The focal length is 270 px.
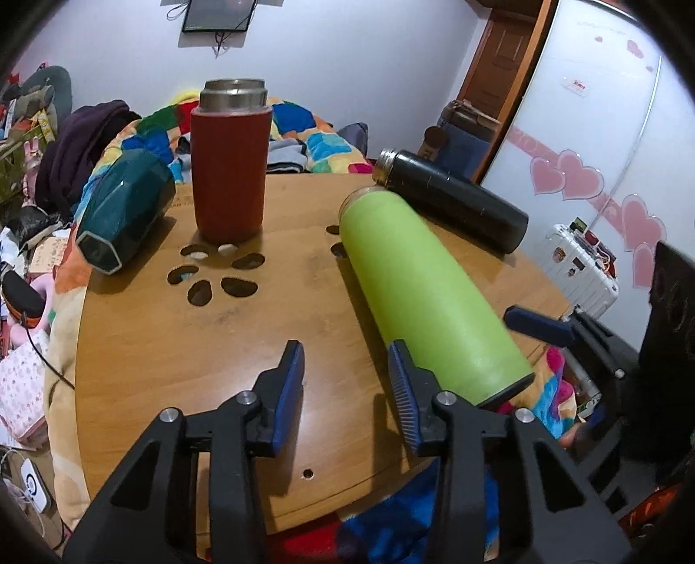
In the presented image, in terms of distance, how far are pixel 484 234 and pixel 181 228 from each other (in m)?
0.339

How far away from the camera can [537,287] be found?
11.40 inches

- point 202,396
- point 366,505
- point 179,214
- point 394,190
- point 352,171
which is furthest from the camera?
point 352,171

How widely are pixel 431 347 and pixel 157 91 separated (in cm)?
192.9

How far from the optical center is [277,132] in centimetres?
77.9

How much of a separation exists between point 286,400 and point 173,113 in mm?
844

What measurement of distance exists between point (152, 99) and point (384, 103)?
5.765 feet

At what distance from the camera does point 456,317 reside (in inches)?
4.83

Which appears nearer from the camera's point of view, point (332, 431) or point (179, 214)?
point (332, 431)

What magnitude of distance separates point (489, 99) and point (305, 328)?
2.553 m

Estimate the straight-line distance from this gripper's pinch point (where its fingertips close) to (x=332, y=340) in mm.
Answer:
37

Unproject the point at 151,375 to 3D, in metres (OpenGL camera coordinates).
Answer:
(-0.112, -0.054, -0.115)

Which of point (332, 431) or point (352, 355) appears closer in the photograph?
point (332, 431)

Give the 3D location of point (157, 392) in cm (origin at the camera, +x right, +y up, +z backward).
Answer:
(-10.5, -6.2, -11.0)

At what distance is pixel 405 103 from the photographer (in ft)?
6.289

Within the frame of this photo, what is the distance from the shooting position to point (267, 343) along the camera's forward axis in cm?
15.3

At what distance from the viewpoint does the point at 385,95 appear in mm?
1790

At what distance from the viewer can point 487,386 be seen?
0.319ft

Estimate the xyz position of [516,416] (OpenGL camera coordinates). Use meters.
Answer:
(0.053, -0.043, -0.064)

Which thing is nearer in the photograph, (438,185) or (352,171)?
(438,185)

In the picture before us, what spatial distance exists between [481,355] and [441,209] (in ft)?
0.806

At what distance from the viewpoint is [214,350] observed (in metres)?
0.139

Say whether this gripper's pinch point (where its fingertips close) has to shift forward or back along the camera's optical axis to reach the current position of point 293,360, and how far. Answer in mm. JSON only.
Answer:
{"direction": "back", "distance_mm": 30}

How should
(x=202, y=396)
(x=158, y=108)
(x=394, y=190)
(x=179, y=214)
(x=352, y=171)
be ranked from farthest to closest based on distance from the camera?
(x=158, y=108) → (x=352, y=171) → (x=394, y=190) → (x=179, y=214) → (x=202, y=396)

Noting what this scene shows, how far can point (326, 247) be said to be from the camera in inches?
9.12

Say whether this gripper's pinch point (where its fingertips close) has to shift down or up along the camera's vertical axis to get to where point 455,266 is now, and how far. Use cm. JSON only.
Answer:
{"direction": "up", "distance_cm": 4.3}

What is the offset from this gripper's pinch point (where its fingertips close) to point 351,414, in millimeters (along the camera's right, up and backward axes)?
(2, -39, -3)
